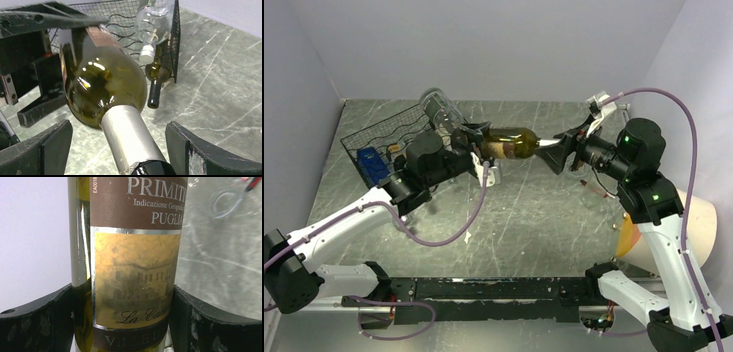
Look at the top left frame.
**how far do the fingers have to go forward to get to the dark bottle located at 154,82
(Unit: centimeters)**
30.6 centimeters.

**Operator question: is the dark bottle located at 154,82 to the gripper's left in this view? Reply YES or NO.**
NO.

